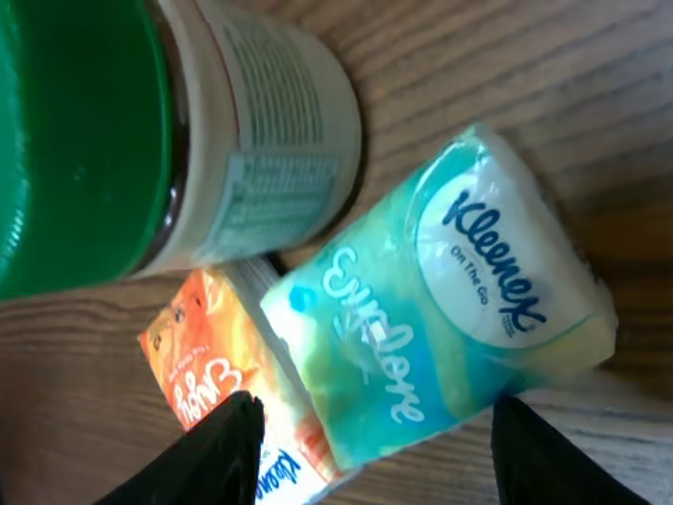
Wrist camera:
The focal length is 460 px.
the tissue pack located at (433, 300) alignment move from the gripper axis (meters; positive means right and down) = 0.01, -0.02
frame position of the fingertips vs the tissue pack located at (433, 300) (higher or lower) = lower
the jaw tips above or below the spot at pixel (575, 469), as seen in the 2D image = above
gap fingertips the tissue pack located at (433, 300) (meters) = 0.03
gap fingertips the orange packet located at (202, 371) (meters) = 0.06
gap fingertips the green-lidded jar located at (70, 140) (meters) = 0.07
